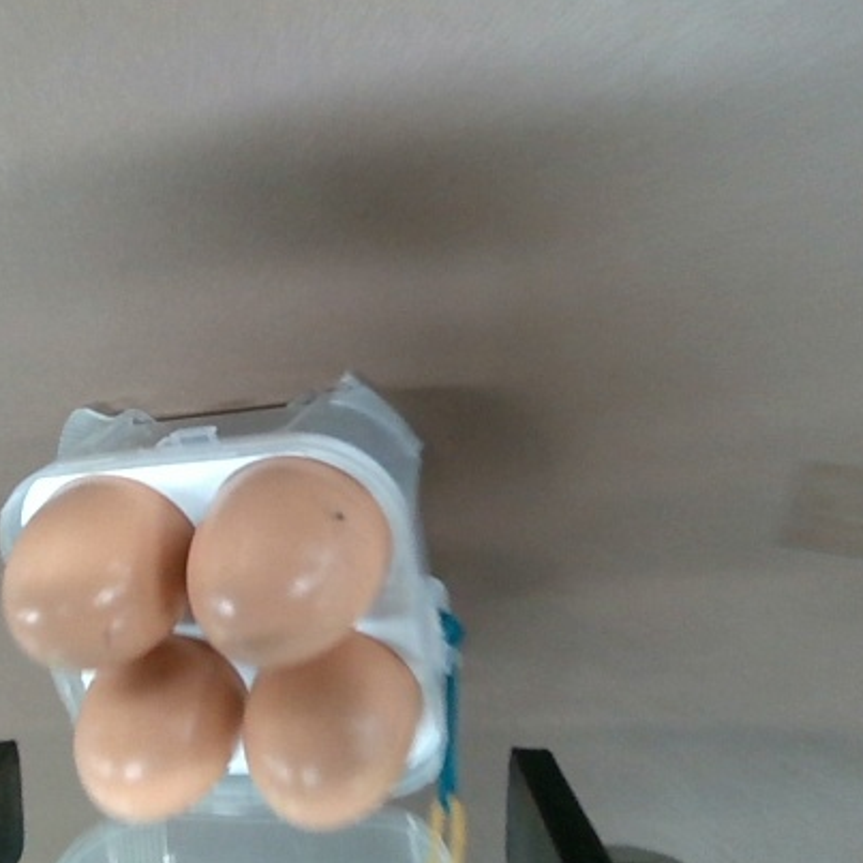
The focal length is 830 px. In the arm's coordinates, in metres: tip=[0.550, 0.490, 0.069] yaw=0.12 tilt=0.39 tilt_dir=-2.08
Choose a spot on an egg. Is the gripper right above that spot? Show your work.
Egg: at (95, 579)
Where the gripper would land: (272, 765)
Error right in the image ≈ -0.036 m
Error up in the image ≈ 0.037 m
Image right, in the arm's axes = (cos(yaw), sin(yaw)) = (cos(0.12), sin(0.12)) = (0.993, 0.120)
Image up, in the arm's axes = (-sin(yaw), cos(yaw)) = (-0.120, 0.993)
Move = error right × image right + error up × image up = -0.036 × (0.993, 0.120) + 0.037 × (-0.120, 0.993) = (-0.040, 0.032) m
Goal = tip + move = (0.550, 0.490) + (-0.040, 0.032) = (0.510, 0.522) m
Length of the move = √((-0.040)² + 0.032²) = 0.051 m
Lined up (within 0.02 m)? 0.051 ≥ 0.02, so no
